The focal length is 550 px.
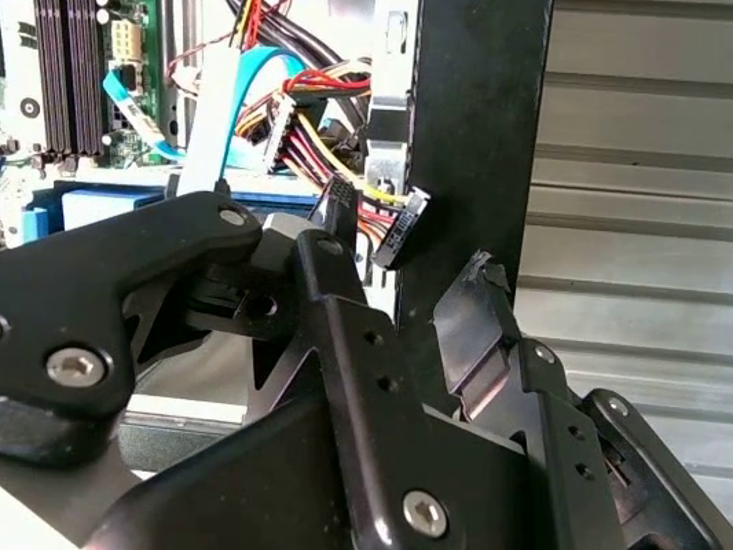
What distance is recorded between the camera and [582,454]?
9.0 cm

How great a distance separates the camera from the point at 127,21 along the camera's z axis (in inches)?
12.21

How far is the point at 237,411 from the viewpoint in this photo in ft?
0.648

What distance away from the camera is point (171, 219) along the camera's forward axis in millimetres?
98

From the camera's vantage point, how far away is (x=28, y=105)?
13.23 inches

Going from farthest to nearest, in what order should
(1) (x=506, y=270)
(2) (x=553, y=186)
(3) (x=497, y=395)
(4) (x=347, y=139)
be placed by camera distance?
1. (2) (x=553, y=186)
2. (4) (x=347, y=139)
3. (1) (x=506, y=270)
4. (3) (x=497, y=395)

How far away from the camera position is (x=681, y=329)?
34.6 centimetres

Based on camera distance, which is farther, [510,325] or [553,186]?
[553,186]

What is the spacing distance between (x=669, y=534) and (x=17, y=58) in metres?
0.396

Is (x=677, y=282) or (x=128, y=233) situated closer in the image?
(x=128, y=233)

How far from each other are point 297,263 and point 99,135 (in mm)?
277

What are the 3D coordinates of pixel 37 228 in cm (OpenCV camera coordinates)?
(-11.6, -1.6, 19.3)

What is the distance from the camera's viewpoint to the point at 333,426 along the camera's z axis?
0.249 feet

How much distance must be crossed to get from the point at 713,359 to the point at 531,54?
0.955 ft

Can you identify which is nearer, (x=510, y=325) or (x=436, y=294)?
(x=510, y=325)

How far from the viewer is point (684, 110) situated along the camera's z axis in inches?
12.42

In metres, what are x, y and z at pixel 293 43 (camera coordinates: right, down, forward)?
(-0.035, -0.112, 0.265)

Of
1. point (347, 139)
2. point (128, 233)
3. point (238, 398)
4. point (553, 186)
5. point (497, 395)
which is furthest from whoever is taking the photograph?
point (553, 186)

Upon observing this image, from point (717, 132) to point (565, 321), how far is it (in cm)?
14.1

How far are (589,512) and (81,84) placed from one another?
1.151ft

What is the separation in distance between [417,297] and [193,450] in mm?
98

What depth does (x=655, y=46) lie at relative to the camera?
1.013 ft

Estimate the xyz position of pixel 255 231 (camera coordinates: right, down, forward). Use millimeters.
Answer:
(-23, -9, 111)
